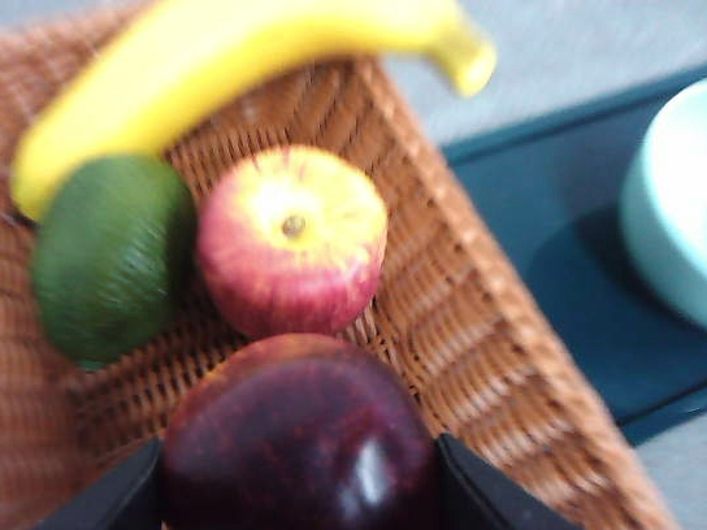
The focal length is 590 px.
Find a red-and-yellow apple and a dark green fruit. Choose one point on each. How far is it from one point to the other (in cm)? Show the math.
Red-and-yellow apple: at (291, 240), depth ≈ 19.7 cm
Dark green fruit: at (112, 260), depth ≈ 20.4 cm
Difference in the image plane ≈ 6.2 cm
Depth difference = 20.4 - 19.7 = 0.7 cm
Straight-line distance = sqrt(difference in the image plane^2 + depth difference^2) = sqrt(6.2^2 + 0.7^2) = 6.2 cm
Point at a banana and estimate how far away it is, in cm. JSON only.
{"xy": [229, 65], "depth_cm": 22.8}
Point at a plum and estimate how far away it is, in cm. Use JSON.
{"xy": [300, 477], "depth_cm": 9.6}
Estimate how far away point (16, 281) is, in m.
0.238
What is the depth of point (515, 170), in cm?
30.0
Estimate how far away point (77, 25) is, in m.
0.253
